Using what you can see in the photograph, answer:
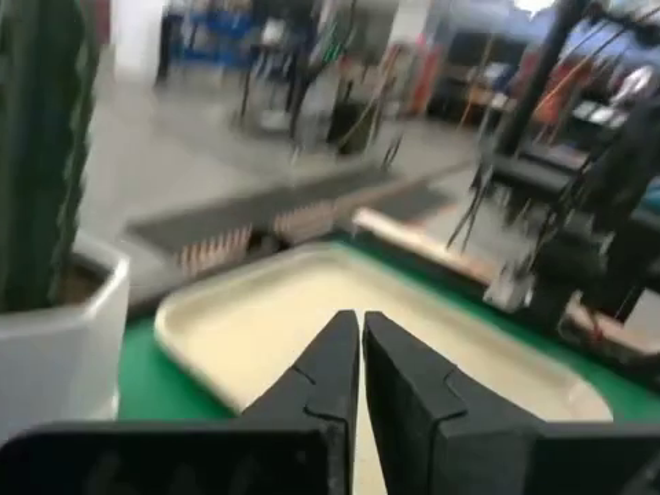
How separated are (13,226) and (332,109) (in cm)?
530.8

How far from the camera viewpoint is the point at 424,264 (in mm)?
863

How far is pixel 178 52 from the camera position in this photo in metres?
5.60

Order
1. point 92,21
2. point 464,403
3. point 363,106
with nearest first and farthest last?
point 464,403 → point 92,21 → point 363,106

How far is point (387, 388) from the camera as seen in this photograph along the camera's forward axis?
0.08 m

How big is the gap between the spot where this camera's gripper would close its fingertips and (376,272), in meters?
0.66

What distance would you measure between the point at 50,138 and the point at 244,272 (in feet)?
1.30

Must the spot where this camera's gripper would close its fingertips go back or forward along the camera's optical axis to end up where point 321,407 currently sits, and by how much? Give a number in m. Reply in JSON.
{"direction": "back", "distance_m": 0.048}

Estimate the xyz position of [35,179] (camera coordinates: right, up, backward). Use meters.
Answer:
(-0.185, 0.043, -0.273)

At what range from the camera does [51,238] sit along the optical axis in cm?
29.6

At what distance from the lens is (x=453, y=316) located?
68.2cm

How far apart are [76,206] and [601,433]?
340 millimetres

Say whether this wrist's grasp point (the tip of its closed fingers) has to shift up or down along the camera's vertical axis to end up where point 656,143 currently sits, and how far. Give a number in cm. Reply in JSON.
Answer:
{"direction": "up", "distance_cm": 12.9}

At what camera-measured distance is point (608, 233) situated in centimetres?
59.1

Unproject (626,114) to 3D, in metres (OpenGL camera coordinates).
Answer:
(0.310, 0.139, -0.470)

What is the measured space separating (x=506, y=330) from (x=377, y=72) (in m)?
5.18

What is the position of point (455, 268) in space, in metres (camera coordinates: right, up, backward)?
(0.243, -0.041, -0.868)

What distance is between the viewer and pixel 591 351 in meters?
0.66

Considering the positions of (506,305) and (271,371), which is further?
(506,305)

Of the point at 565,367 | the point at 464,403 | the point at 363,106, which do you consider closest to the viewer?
the point at 464,403

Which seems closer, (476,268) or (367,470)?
(367,470)

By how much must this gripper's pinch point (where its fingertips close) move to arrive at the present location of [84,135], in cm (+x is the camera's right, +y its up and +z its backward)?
(-17.0, 9.4, -18.0)

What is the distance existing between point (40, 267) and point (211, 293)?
297mm

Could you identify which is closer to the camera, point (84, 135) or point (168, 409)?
point (84, 135)

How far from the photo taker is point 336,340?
87mm

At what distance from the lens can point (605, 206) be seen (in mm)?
576

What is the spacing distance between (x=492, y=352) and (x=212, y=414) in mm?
394
